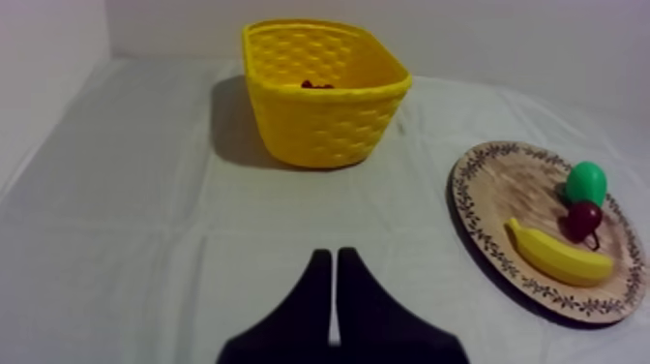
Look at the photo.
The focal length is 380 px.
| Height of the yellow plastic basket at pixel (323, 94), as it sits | 113 mm |
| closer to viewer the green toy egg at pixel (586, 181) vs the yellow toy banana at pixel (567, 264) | the yellow toy banana |
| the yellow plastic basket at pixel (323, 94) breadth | 170 mm |
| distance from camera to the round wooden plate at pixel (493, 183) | 471 mm |
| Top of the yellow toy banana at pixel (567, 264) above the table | 38 mm |
